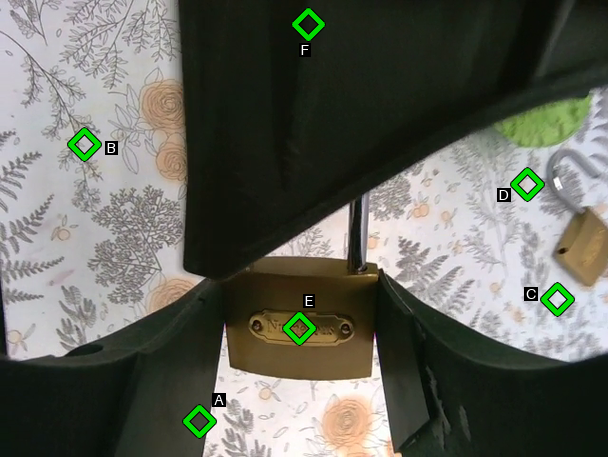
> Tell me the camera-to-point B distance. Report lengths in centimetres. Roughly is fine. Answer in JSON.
{"result_cm": 26}
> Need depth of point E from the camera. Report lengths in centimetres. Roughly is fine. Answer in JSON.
{"result_cm": 13}
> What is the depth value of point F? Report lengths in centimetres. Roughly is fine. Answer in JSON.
{"result_cm": 6}
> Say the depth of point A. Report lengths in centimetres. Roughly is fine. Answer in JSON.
{"result_cm": 10}
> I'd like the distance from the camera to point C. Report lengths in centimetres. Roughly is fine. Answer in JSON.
{"result_cm": 38}
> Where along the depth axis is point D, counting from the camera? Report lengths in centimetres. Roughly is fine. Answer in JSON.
{"result_cm": 37}
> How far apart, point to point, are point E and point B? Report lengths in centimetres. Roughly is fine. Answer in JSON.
{"result_cm": 22}
